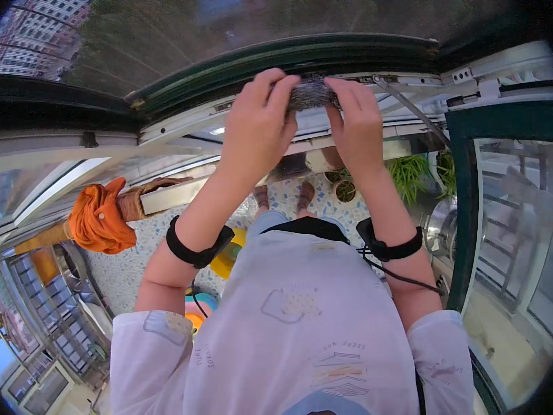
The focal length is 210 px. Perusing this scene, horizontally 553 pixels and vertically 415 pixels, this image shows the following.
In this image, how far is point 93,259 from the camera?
1.496 m

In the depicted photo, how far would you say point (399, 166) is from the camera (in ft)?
3.509

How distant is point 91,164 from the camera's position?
27.8cm

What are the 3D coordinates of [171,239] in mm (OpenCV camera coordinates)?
(-140, 43, 257)

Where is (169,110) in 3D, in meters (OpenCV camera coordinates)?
(-0.166, -0.154, 0.279)

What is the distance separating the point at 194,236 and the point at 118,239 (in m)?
0.260

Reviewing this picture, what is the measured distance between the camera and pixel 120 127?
0.835 feet

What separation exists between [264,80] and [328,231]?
358mm

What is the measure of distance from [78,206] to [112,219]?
0.477 ft

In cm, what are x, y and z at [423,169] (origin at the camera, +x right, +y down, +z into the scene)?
(93.1, -23.9, 109.3)

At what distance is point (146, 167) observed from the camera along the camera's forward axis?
50.26 inches

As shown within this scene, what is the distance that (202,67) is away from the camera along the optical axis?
0.240m

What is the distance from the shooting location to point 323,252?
0.397m

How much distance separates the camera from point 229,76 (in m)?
0.262

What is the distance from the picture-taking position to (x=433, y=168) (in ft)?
3.293
